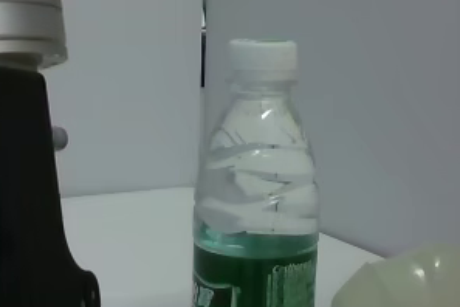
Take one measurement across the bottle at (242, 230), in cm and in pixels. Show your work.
True size ≈ 5.6 cm
Edge pixels: (193, 229), (316, 232)
Apparent size = sqrt((316 - 193)^2 + (232 - 229)^2) = 123 px
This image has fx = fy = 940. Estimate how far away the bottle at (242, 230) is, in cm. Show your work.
Distance from the camera = focal length * true size / apparent size = 940 * 5.6 / 123 = 42.8 cm
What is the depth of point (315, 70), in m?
0.774
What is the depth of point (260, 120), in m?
0.423
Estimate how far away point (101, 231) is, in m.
0.779
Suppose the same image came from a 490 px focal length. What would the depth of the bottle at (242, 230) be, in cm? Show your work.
Distance from the camera = focal length * true size / apparent size = 490 * 5.6 / 123 = 22.3 cm
